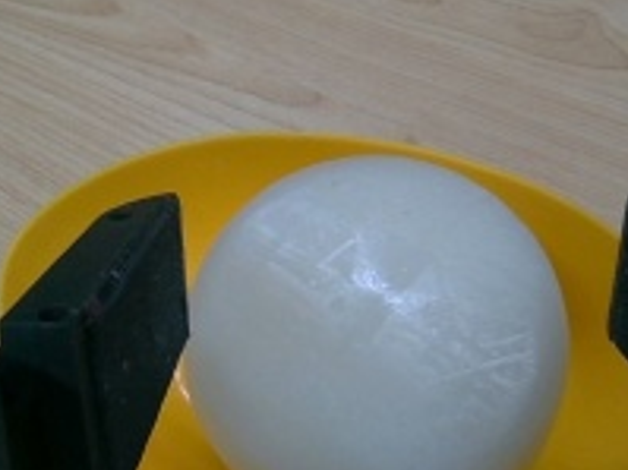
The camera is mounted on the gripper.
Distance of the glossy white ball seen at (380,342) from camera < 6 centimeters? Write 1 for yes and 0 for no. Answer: 0
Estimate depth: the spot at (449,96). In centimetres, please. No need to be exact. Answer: 21 centimeters
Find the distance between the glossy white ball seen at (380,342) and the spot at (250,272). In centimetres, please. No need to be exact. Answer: 2 centimeters
